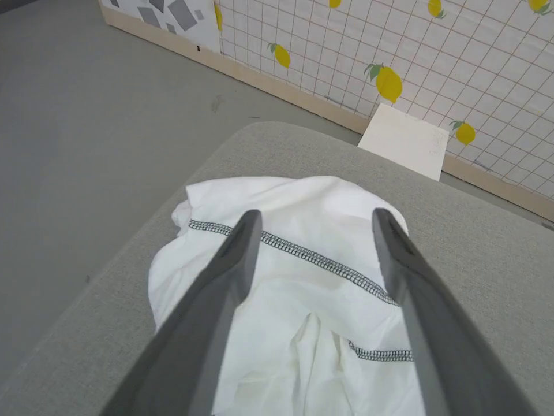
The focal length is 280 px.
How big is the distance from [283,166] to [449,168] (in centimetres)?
73.5

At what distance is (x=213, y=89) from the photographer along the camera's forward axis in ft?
3.36

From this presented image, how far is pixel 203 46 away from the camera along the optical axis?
1.00 metres

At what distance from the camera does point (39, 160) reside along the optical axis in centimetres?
81.4

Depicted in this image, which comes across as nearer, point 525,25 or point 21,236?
point 525,25

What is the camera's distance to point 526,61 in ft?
1.85

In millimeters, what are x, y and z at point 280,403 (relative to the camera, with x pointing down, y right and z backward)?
(128, 2, -188)

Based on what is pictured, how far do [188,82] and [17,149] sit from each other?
0.54 metres

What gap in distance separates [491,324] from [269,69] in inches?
36.17

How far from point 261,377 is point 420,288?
0.15 meters

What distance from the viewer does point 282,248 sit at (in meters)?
0.21

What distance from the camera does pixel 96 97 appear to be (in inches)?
37.83

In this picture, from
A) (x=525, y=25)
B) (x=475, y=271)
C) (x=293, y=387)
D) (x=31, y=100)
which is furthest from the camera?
(x=31, y=100)

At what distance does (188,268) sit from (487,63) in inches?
31.11

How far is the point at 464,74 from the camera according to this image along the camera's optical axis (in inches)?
25.57

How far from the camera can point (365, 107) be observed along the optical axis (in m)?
0.86

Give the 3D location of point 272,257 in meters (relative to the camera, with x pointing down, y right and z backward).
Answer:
(0.035, -0.003, -0.205)

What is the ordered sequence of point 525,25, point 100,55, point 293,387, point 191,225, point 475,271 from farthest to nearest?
point 100,55 → point 525,25 → point 475,271 → point 191,225 → point 293,387

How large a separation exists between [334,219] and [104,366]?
21.5cm

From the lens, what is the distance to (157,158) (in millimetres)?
844

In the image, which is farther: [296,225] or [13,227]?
[13,227]

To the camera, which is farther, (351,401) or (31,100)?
(31,100)

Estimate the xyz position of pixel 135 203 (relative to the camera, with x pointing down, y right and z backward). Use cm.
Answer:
(-1.4, -36.3, -76.4)
